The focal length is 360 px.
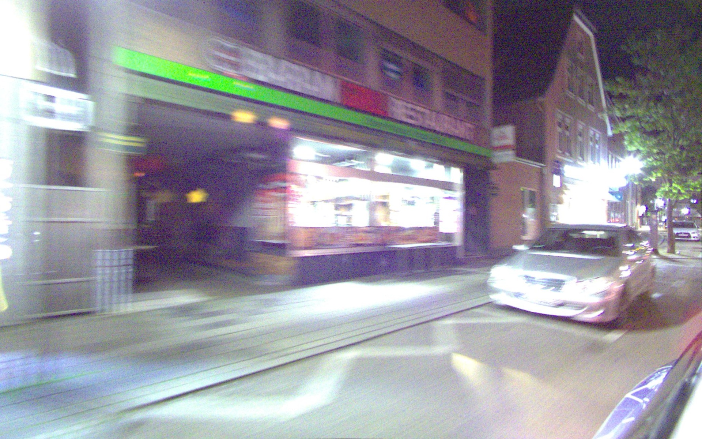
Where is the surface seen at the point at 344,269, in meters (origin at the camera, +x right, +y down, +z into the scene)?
(-0.03, 1.27, 8.77)

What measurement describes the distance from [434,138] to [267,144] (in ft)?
16.3

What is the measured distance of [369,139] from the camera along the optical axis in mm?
8767

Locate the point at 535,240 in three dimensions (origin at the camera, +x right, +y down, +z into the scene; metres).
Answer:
(3.55, 0.44, 6.79)

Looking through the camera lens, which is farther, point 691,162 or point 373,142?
point 691,162

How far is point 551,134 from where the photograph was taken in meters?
16.9

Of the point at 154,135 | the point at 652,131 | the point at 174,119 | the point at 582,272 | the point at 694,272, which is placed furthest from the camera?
the point at 652,131

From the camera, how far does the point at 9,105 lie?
4.85 meters

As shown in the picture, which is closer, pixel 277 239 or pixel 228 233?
pixel 277 239

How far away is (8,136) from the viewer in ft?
15.9

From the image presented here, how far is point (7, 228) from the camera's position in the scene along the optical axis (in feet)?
15.9

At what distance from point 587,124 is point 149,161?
72.0 feet

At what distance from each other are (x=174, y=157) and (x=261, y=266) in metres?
4.90

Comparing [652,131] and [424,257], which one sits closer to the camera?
[424,257]

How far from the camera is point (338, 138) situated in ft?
28.2

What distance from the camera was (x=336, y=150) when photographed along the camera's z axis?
33.5ft

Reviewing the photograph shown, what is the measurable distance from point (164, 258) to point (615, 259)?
12885 millimetres

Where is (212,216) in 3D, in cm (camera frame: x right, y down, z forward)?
(-430, 4, 1162)

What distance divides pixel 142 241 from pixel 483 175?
18.1 metres

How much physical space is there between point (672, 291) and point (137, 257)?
50.4 feet

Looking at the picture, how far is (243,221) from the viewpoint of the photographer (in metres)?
9.84

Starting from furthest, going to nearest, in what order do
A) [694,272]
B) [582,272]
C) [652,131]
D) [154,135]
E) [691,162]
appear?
[652,131] > [691,162] > [694,272] > [154,135] > [582,272]

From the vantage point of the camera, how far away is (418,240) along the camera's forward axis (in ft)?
34.9
